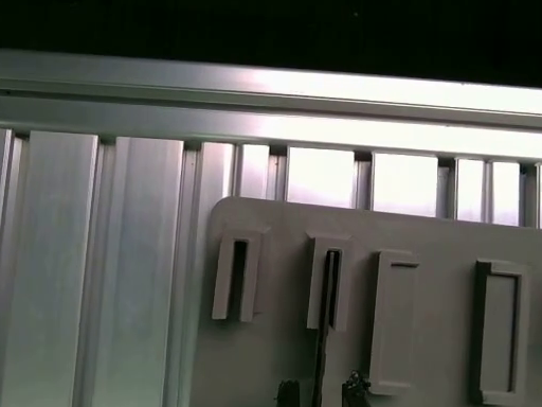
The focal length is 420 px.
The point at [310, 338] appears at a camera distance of 0.180 m.
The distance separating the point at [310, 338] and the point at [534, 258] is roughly 0.107 m.
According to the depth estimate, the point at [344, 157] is 0.193 m from the camera.
